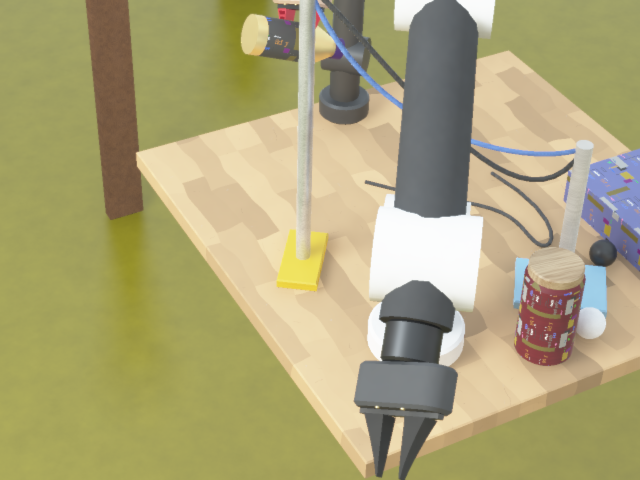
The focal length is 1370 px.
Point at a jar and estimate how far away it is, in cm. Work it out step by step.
Location: (550, 306)
Edges: (538, 364), (560, 248)
Size in pixels = sqrt((560 - 538)^2 + (364 - 248)^2) = 118 px
Actual size ≈ 15.9 cm
Depth = focal length * actual size / size in pixels = 1370 * 15.9 / 118 = 184.6 cm
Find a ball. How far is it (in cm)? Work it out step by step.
Location: (590, 323)
Edges: (588, 338), (594, 308)
Size in pixels = sqrt((594 - 588)^2 + (338 - 308)^2) = 31 px
Actual size ≈ 4.2 cm
Depth = focal length * actual size / size in pixels = 1370 * 4.2 / 31 = 185.6 cm
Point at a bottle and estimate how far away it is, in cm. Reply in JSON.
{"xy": [283, 39], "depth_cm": 182.7}
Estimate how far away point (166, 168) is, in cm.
214.0
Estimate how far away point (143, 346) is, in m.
2.978
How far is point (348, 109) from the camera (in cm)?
222.5
